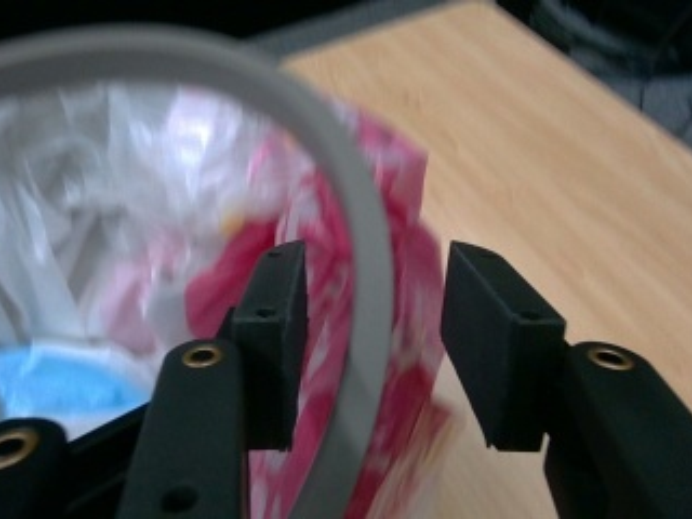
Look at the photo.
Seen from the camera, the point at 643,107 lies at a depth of 138.2 cm.
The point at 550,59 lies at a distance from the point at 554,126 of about 12.0 cm.
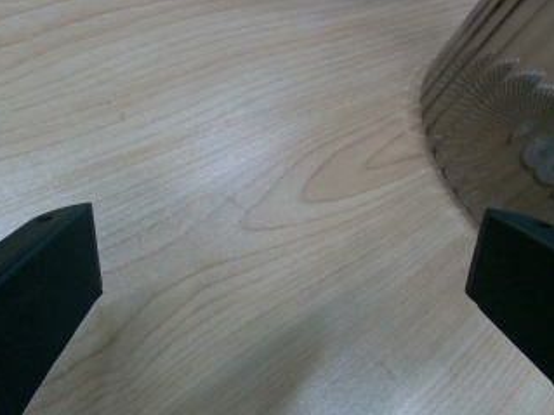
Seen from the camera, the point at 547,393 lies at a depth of 14.5 cm.
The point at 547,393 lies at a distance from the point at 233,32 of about 20.0 cm.
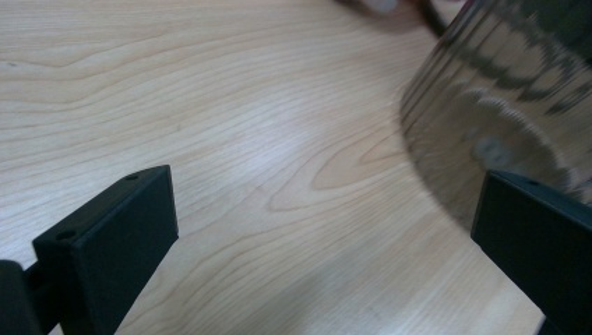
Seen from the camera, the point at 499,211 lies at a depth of 8.0 cm.
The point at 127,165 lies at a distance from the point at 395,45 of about 24.6 cm.
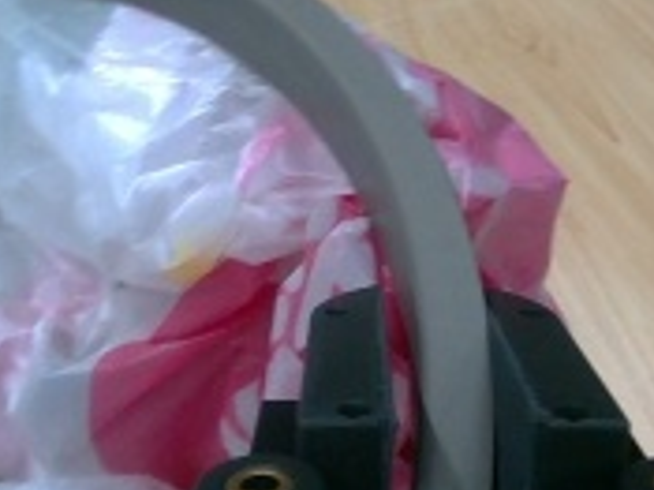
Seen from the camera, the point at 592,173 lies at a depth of 45.0 cm.
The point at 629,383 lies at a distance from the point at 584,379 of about 31.4 cm.
